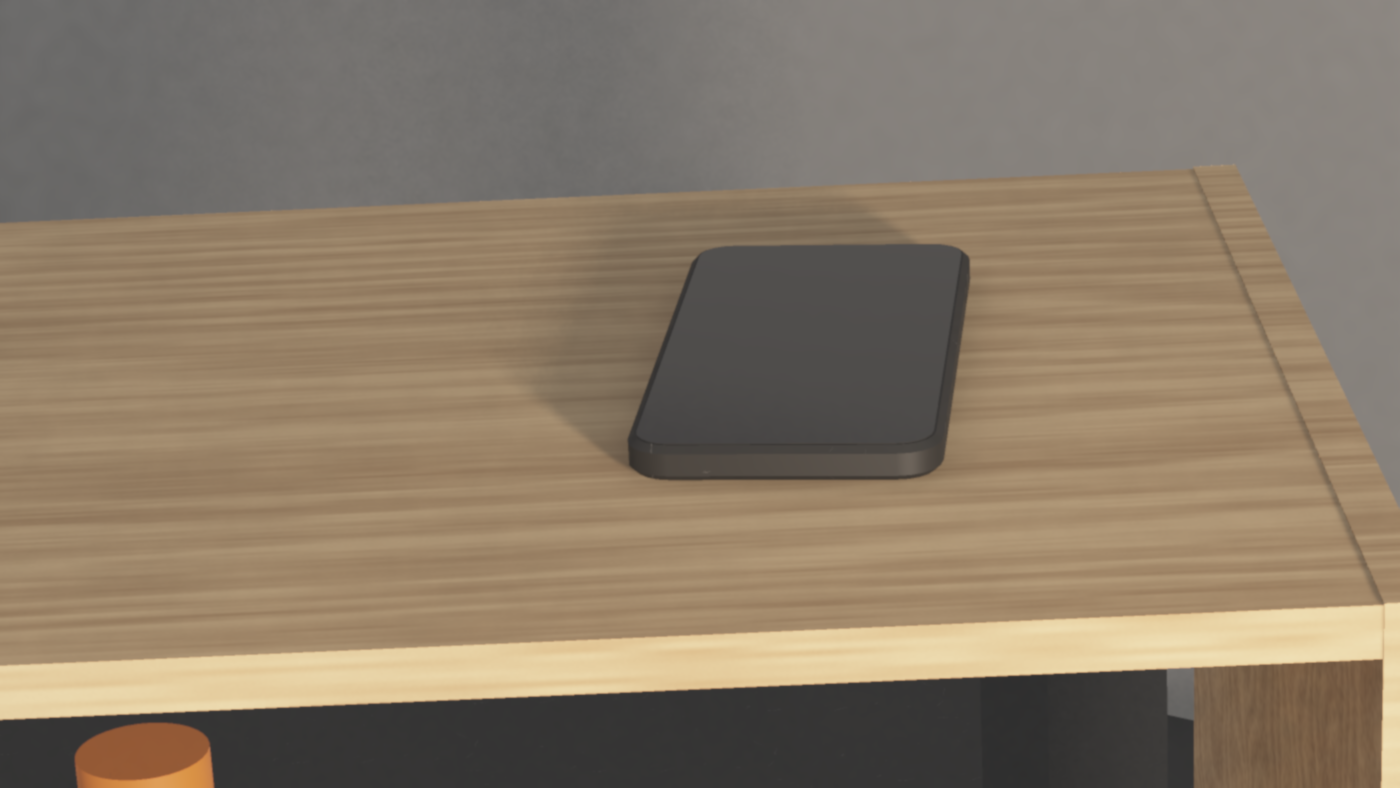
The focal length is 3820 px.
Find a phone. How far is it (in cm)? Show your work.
Location: (806, 365)
Edge pixels: (655, 362), (957, 362)
Size in the image = 957 - 655 = 302 px
Physical size: about 6.8 cm
Distance from the camera = focal length * physical size / size in the image = 3820 * 6.8 / 302 = 86.0 cm
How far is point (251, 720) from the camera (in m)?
3.89
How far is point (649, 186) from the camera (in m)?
3.96
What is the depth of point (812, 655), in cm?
73.9
